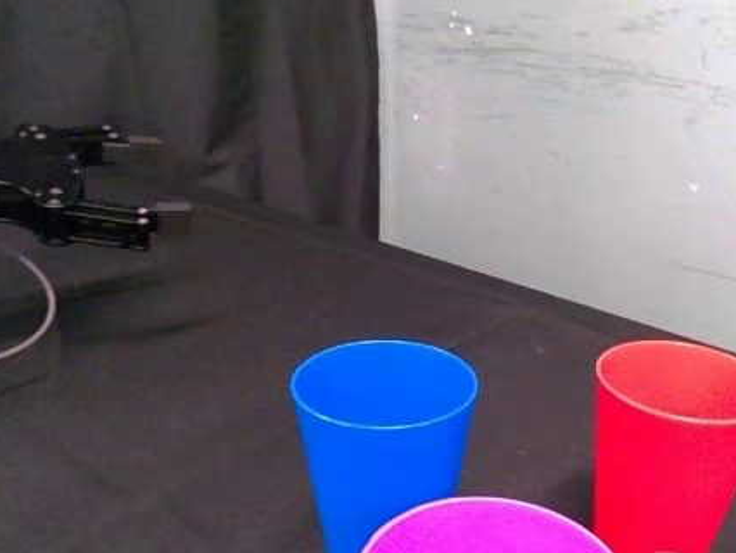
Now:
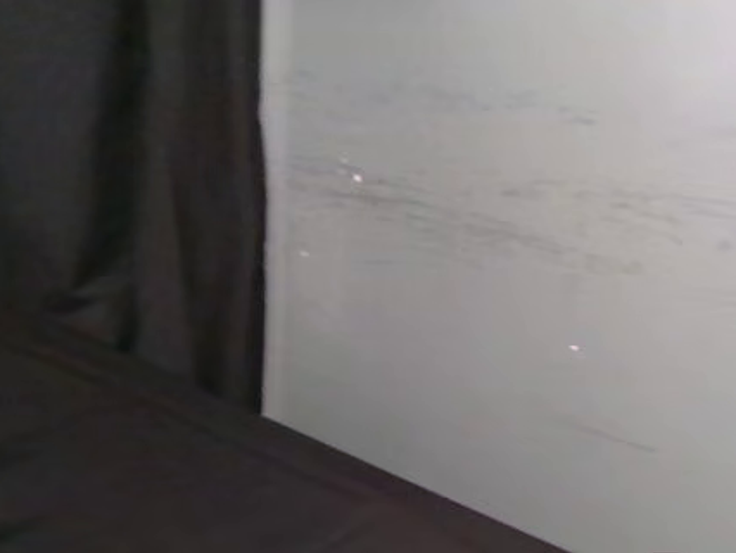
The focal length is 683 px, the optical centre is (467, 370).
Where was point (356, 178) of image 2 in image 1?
[467, 31]
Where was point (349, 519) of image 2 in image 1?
[492, 318]
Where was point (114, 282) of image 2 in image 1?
[241, 148]
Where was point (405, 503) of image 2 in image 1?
[541, 308]
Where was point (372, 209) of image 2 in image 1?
[484, 62]
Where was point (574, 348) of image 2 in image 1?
[694, 186]
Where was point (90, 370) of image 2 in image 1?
[235, 215]
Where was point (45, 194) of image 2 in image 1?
[177, 59]
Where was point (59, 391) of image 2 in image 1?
[212, 229]
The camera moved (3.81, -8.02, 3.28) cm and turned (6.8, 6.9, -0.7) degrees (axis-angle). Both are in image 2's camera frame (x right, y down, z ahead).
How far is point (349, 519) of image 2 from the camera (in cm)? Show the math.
Match in image 1: (492, 318)
Lens distortion: small
Corrected for the turn = (492, 318) rotated by (-6.8, -6.9, 0.7) degrees = (410, 399)
Parallax in y = 399 − 519 = -120 px
Pixels from centre = 399 − 370 = 29 px
Depth = (focal length × move down − pixels from centre × move ahead) ÷ parallax = (683 × (-8.02) − 29 × 3.28) ÷ (-120) = (-5477.66 − 95.12) ÷ (-120) = -5572.78 ÷ (-120) = 46.4 cm
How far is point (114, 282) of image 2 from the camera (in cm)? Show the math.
Match in image 1: (241, 148)
Lens distortion: small
Corrected for the turn = (241, 148) rotated by (-6.8, -6.9, 0.7) degrees = (157, 223)
Parallax in y = 223 − 282 = -59 px
Pixels from centre = 223 − 370 = -147 px
Depth = (focal length × move down − pixels from centre × move ahead) ÷ parallax = (683 × (-8.02) − (-147) × 3.28) ÷ (-59) = (-5477.66 − (-482.16)) ÷ (-59) = -4995.5 ÷ (-59) = 84.7 cm
